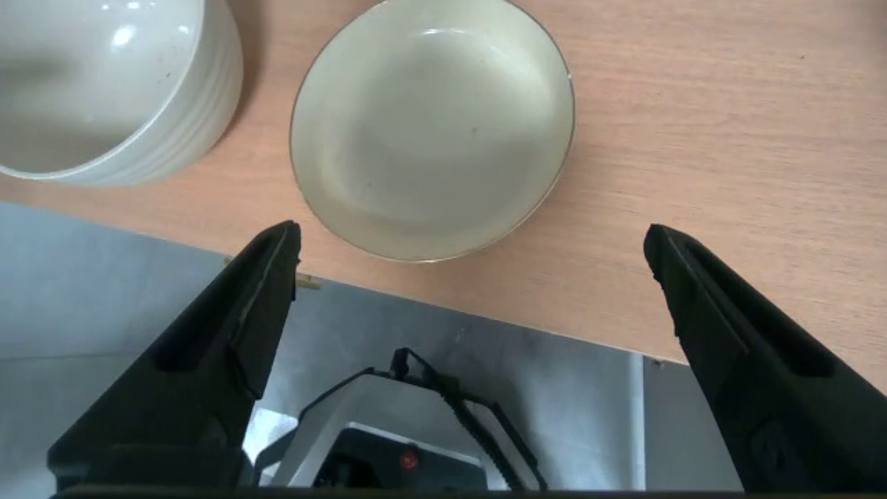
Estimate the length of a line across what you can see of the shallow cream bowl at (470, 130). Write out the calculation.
True span ≈ 15.1 cm
Edge pixels: (291, 130), (574, 130)
Span in the image = 574 - 291 = 283 px
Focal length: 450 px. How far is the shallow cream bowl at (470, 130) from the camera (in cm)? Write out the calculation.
Depth = focal length * true span / span in the image = 450 * 15.1 / 283 = 24.0 cm
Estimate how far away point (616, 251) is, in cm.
23.5
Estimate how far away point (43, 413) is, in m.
0.606
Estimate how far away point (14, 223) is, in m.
0.521
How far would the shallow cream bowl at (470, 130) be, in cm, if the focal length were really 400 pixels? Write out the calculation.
Depth = focal length * true span / span in the image = 400 * 15.1 / 283 = 21.3 cm
